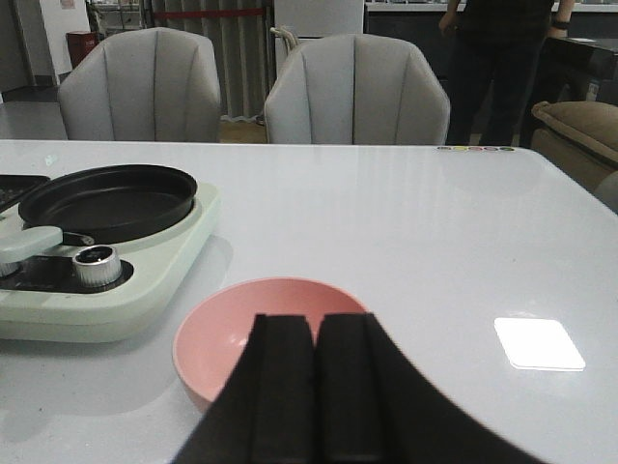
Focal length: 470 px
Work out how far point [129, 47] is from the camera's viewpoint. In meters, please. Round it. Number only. 1.43
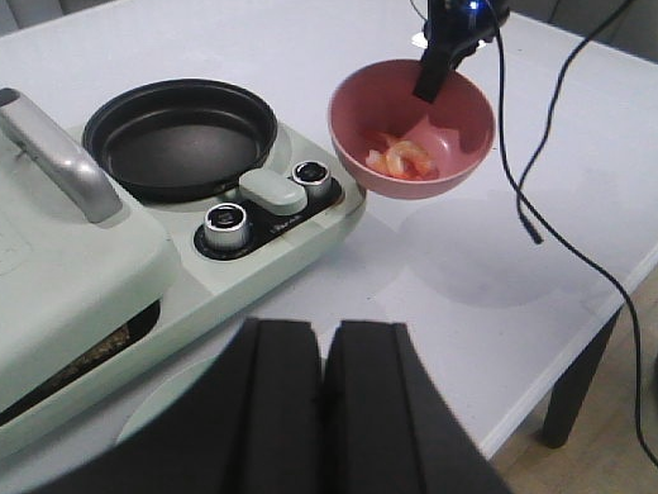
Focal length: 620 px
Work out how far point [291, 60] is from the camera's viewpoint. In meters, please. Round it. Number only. 0.80
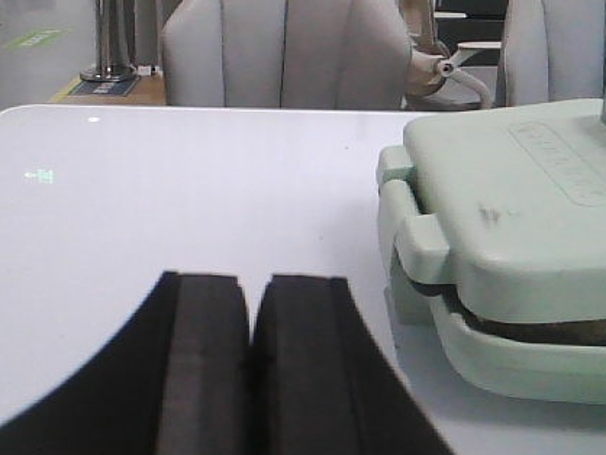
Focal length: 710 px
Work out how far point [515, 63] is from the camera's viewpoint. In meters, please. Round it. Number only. 1.28
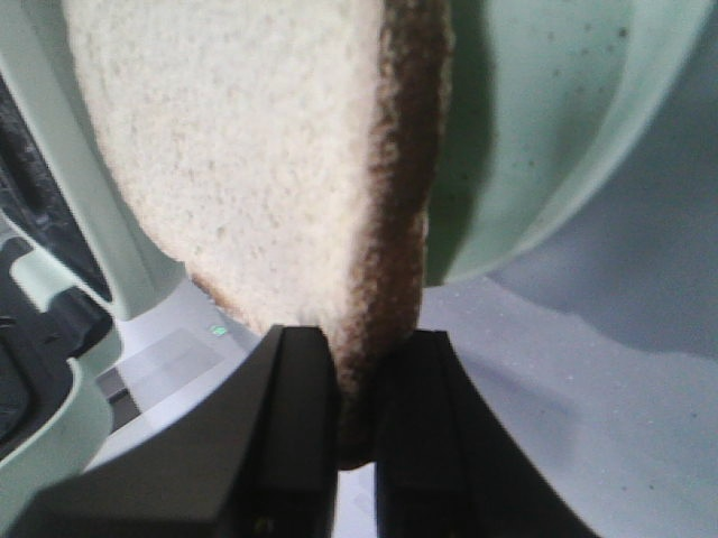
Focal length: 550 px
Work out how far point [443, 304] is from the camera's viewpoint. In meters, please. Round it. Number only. 0.17
